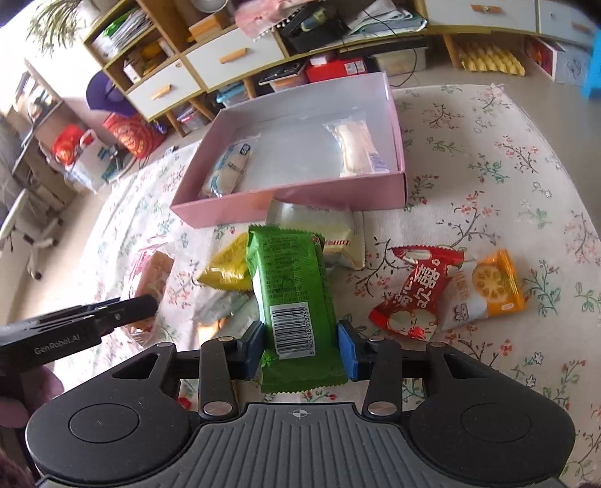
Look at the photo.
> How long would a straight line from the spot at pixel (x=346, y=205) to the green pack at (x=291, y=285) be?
Roughly 0.137 meters.
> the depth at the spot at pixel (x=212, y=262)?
0.220 meters.
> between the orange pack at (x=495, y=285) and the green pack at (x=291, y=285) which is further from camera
The orange pack.
